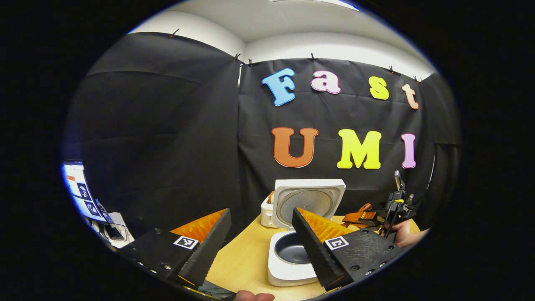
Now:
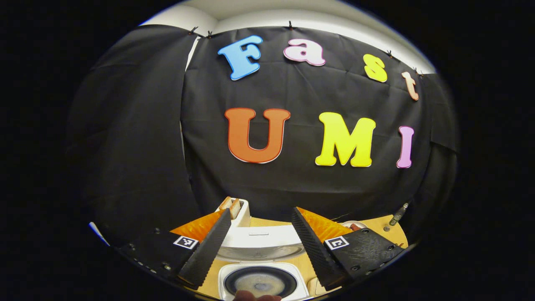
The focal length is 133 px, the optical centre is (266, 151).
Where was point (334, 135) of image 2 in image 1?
[349, 146]
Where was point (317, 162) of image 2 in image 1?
[338, 166]
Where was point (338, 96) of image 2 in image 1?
[351, 116]
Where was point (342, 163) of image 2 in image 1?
[357, 166]
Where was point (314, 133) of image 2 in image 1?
[335, 145]
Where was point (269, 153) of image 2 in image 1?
[304, 160]
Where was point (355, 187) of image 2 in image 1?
[369, 186]
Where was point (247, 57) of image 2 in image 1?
[285, 88]
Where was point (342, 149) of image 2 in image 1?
[356, 156]
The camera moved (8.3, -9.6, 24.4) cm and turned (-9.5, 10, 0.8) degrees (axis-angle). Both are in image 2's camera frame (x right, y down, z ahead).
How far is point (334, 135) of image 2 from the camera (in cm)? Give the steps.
Same point in image 1: (349, 146)
Lens distortion: too large to triangulate
Depth by eye ≈ 59.2 cm
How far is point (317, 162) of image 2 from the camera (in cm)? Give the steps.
Same point in image 1: (338, 166)
Lens distortion: too large to triangulate
Depth by eye ≈ 61.8 cm
